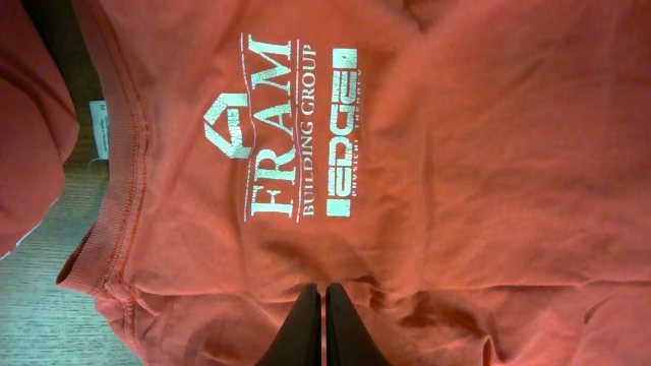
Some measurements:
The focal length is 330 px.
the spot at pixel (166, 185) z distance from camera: 176 millimetres
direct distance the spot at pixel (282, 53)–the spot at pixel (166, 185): 93 millimetres
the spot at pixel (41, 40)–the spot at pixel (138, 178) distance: 86 millimetres
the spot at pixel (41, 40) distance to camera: 168 millimetres
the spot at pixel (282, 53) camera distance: 167 millimetres
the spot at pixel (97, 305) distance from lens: 187 millimetres
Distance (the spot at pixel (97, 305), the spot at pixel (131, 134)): 101 millimetres
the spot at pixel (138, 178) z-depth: 173 millimetres
